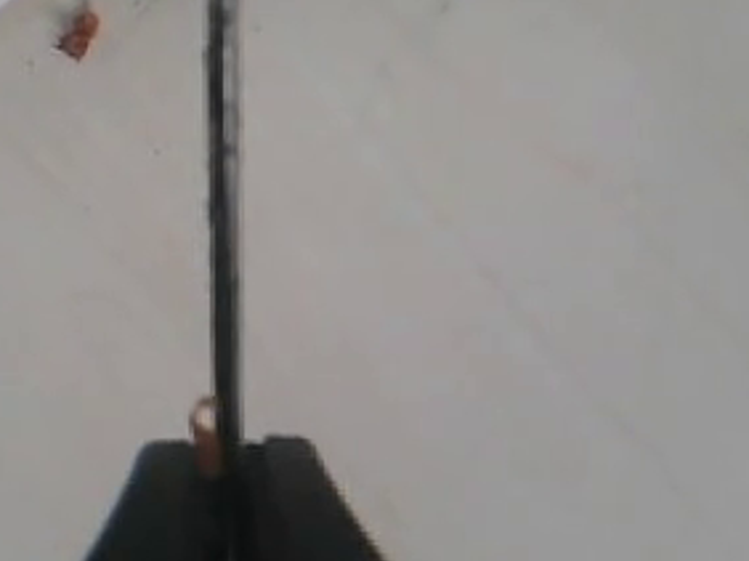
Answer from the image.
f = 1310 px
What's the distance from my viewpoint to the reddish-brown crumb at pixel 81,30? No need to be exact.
21 cm
